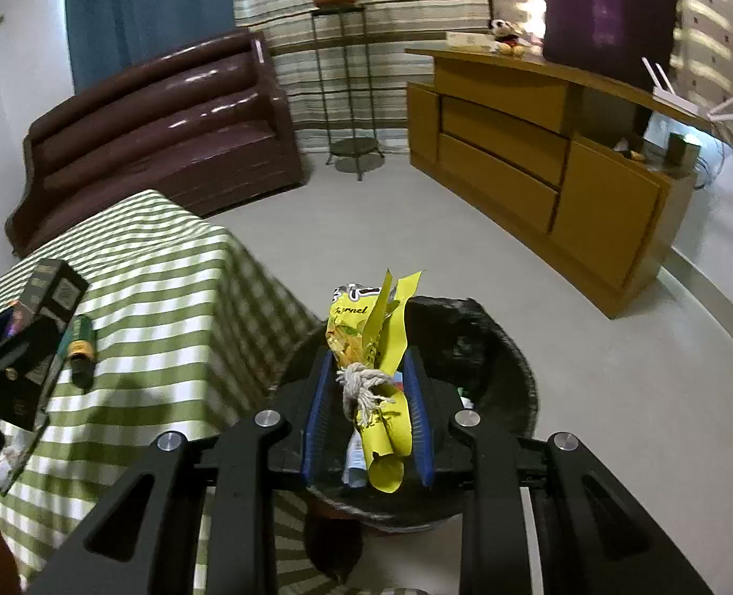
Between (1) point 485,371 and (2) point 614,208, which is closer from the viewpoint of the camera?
(1) point 485,371

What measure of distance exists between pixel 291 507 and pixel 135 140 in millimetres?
2082

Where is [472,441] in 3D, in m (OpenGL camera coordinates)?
(0.025, -0.035, -0.071)

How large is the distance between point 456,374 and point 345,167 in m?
1.642

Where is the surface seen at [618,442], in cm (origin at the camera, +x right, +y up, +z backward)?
(63.2, -38.2, -58.3)

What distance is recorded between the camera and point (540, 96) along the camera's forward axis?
721mm

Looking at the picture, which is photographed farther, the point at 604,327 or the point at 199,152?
the point at 199,152

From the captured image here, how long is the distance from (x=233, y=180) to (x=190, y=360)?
1543mm

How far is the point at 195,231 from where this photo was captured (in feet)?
1.148

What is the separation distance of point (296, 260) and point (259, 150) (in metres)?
0.678

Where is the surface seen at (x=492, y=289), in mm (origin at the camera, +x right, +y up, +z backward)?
(410, 23, -1013)

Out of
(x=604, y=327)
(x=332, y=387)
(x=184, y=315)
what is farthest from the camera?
(x=604, y=327)

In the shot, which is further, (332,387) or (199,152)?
(199,152)

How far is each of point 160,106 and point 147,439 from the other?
2.129m

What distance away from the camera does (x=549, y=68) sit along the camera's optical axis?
0.624 meters

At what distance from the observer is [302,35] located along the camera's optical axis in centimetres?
150.7

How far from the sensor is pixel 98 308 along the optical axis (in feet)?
0.775

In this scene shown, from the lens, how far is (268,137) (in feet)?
4.683

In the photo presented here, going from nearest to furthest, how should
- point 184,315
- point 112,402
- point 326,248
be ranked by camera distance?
1. point 112,402
2. point 184,315
3. point 326,248

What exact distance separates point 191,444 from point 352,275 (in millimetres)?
1077

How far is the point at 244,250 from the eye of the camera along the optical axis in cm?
32.3

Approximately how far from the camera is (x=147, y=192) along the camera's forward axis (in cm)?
47.7

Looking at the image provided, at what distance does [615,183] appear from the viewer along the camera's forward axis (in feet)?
2.130
